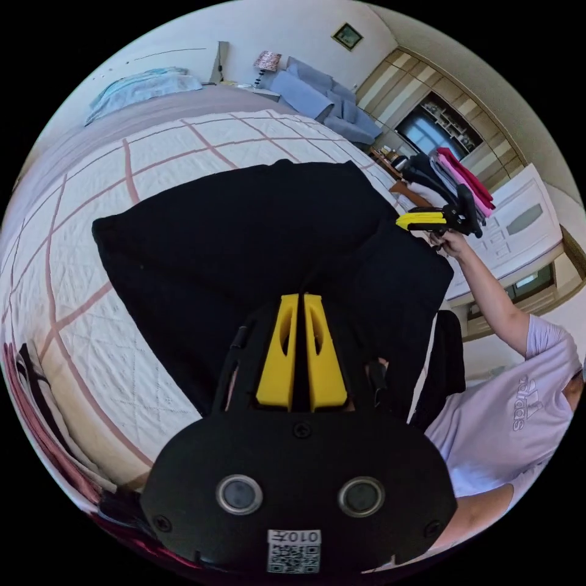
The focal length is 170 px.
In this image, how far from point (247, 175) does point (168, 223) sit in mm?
164

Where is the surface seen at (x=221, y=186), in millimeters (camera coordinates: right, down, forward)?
(-118, -181, 226)

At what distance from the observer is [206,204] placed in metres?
0.208

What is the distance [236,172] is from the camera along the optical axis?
9.79 inches

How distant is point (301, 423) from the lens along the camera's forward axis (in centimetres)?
4.8

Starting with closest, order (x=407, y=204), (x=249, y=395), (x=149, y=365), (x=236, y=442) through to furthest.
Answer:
(x=236, y=442), (x=249, y=395), (x=149, y=365), (x=407, y=204)

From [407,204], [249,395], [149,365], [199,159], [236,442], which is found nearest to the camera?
[236,442]

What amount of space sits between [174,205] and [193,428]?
0.911ft

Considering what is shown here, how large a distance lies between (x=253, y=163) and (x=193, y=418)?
0.439m

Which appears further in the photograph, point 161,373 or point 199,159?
point 199,159

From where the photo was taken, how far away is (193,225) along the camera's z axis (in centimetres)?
19.7

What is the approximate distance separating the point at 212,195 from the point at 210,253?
0.105 m

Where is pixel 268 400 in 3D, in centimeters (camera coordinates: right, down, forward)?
(-1.1, 4.1, 6.1)

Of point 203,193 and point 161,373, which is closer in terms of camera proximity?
point 161,373

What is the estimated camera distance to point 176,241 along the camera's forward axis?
18.3 centimetres

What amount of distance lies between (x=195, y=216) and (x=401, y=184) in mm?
735

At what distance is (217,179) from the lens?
0.227 meters

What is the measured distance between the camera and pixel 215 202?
212 mm

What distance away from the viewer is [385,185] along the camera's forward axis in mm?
575

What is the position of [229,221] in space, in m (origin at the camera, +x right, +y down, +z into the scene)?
(-0.090, -0.107, 0.211)

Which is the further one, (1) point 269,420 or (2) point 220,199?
(2) point 220,199

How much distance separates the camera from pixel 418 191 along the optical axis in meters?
0.473

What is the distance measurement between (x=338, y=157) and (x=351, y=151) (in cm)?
23.5
